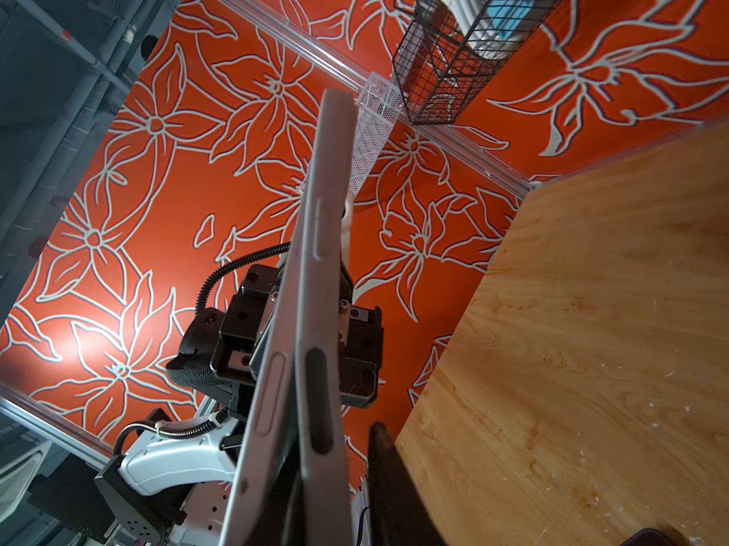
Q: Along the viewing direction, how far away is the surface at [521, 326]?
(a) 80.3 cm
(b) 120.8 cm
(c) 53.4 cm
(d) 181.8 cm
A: (c)
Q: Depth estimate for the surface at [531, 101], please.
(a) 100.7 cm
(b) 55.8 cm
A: (b)
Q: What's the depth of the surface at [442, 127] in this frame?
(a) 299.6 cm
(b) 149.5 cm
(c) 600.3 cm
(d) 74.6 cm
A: (d)
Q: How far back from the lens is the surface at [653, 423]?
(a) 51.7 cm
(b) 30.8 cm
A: (b)
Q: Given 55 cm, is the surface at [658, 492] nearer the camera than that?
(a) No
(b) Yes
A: (b)
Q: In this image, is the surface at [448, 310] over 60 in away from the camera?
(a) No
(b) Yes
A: (a)
